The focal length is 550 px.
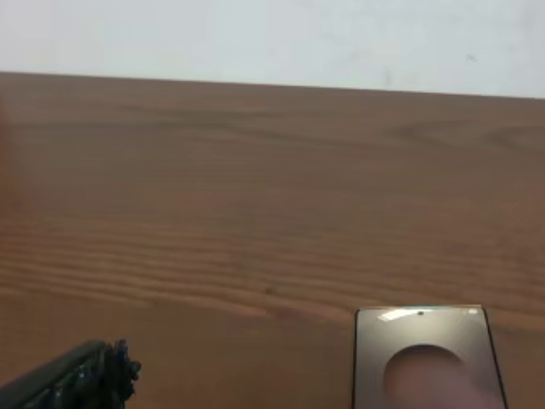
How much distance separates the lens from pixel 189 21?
626 mm

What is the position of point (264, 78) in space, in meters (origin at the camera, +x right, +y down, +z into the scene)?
(-0.007, -0.146, 0.641)

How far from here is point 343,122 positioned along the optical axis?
1.752 feet

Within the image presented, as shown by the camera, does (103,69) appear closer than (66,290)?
No

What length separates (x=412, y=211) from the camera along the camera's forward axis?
1.322 feet

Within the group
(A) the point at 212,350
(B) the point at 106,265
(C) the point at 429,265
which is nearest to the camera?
(A) the point at 212,350

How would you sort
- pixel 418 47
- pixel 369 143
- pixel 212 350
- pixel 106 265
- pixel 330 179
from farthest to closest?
1. pixel 418 47
2. pixel 369 143
3. pixel 330 179
4. pixel 106 265
5. pixel 212 350

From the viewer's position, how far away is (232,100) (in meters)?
0.598

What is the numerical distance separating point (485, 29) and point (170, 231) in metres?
0.379

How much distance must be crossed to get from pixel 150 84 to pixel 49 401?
23.44 inches

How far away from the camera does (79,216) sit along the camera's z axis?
17.48 inches

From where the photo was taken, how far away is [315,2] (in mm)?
575

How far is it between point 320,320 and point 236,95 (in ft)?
1.125

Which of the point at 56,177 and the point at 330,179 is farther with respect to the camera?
the point at 56,177

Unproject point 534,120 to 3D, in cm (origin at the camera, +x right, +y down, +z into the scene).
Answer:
(25.7, -8.3, 50.0)

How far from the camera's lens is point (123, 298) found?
364 mm

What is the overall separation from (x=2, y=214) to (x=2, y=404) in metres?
0.411

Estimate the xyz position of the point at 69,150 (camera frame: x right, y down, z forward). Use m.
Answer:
(-0.178, -0.049, 0.533)

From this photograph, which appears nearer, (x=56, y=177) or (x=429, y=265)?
(x=429, y=265)

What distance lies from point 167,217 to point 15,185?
0.145 metres

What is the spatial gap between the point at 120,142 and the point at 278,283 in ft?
0.830

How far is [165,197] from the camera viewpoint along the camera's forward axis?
45.3cm

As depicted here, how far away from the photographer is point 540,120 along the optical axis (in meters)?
0.499
